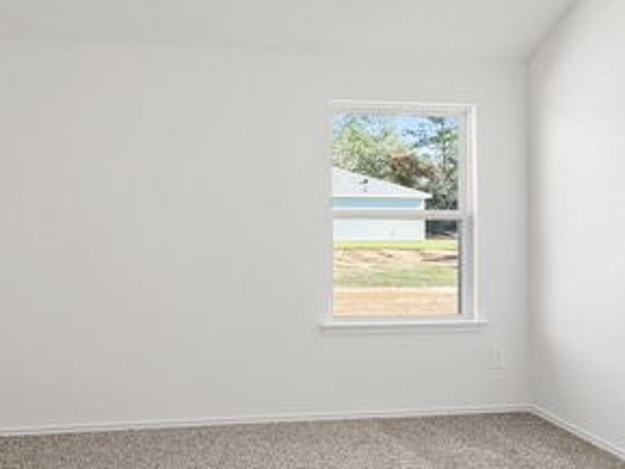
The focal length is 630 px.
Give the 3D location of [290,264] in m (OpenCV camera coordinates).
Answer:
(-0.13, 0.18, 3.62)

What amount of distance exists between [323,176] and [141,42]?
126 centimetres

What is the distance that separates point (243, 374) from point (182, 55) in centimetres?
184

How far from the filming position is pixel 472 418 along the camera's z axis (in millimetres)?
3701

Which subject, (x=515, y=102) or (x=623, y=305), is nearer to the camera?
(x=623, y=305)

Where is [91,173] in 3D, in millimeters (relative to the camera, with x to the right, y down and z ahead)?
(-1214, -332, 3382)

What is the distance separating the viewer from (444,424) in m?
3.57

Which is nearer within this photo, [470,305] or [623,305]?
[623,305]

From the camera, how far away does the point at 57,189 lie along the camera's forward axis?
11.0 feet

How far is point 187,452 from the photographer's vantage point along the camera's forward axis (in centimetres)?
304

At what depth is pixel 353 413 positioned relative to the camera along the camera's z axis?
3.69 meters

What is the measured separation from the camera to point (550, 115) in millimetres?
3664

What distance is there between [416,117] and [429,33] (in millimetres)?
533

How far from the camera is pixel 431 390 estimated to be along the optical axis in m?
3.78

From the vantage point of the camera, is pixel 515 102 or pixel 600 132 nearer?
pixel 600 132

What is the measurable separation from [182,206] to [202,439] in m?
1.26

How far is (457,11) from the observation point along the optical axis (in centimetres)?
348

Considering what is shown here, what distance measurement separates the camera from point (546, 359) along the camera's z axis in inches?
146

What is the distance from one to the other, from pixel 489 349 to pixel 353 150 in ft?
4.78

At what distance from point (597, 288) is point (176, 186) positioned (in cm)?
229

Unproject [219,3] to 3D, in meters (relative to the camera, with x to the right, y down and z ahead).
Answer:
(-0.49, -1.20, 3.24)
